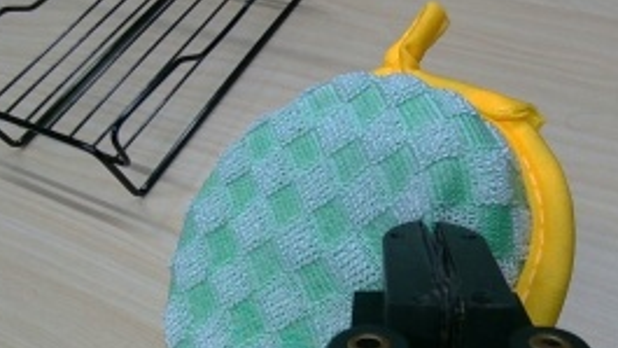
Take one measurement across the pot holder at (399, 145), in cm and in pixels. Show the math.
Physical size ≈ 12.1 cm
Edge pixels: (172, 270), (544, 145)
Size in the image = sqrt((544 - 172)^2 + (270 - 145)^2) = 392 px
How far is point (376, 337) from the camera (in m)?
0.073
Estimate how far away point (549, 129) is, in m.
0.285
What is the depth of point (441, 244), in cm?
10.2
